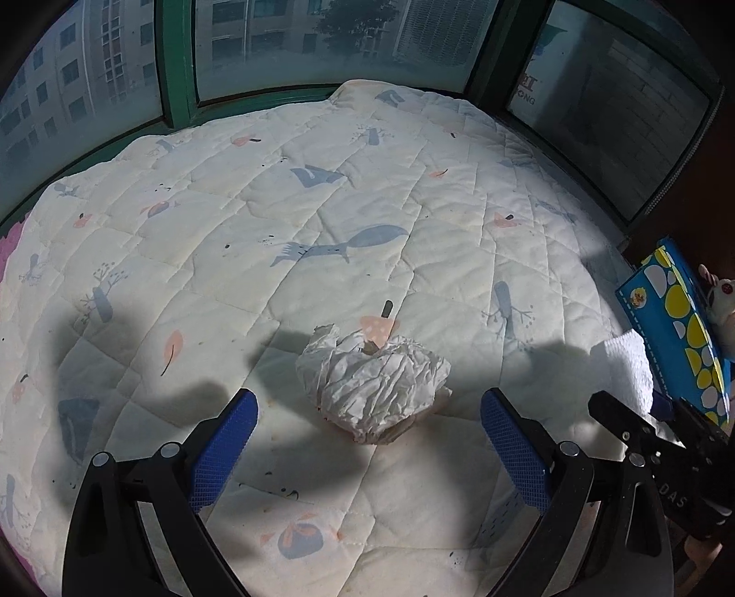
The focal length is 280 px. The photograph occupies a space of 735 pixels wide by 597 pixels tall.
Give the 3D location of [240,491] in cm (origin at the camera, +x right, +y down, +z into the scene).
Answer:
(-6.3, 9.0, 11.0)

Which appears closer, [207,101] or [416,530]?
[416,530]

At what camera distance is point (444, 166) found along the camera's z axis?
0.933ft

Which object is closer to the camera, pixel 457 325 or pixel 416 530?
pixel 416 530

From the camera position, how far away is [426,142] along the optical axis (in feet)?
1.015

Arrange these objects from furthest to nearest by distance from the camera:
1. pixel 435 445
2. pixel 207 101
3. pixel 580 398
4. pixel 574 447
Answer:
pixel 207 101
pixel 580 398
pixel 435 445
pixel 574 447

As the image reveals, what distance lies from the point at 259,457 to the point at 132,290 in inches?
5.75

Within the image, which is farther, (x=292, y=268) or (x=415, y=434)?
(x=292, y=268)

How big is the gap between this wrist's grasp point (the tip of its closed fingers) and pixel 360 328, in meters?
0.045

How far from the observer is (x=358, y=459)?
0.426 ft

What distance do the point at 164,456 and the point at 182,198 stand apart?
22.7 centimetres

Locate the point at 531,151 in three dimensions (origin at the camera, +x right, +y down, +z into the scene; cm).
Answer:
(28.8, -28.3, 37.5)

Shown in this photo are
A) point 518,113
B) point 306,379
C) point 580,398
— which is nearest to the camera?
point 306,379

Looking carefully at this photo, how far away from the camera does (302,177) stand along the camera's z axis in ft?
0.762

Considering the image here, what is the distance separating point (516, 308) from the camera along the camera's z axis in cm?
19.6

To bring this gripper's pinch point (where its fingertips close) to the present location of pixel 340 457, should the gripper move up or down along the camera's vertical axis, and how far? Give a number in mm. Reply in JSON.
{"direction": "down", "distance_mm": 38}

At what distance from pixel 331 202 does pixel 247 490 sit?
0.212m

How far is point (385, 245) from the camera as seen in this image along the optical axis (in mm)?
204

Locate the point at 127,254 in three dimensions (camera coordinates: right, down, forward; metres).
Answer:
(-0.191, -0.047, 0.162)

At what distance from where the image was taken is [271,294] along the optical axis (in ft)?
0.553

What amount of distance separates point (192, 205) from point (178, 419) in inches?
6.88

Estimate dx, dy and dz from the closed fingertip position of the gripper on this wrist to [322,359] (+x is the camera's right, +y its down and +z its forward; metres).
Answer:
(-0.017, -0.017, -0.023)

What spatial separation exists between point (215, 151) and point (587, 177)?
650mm

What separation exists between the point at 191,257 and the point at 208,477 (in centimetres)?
16.0

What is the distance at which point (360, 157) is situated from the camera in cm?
26.4

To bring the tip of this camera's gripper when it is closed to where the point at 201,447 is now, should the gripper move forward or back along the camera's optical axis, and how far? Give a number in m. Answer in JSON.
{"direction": "back", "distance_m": 0.062}

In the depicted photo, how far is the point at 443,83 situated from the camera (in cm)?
44.4
